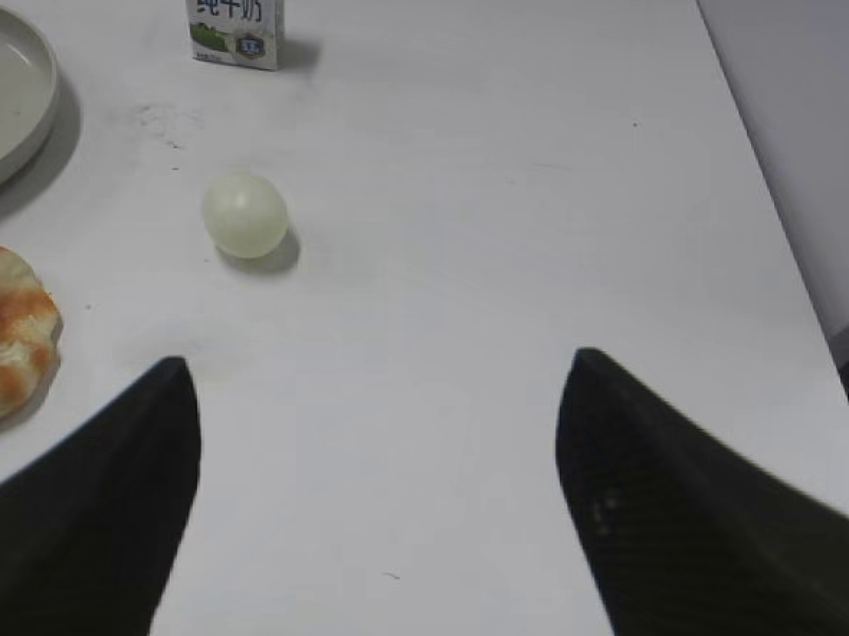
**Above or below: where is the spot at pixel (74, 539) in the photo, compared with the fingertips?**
Below

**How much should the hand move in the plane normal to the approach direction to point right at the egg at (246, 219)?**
7.0 cm to the left, 6.2 cm down

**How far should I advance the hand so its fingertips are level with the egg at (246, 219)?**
Approx. 25.8 cm

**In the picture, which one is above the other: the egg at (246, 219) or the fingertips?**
The egg at (246, 219)

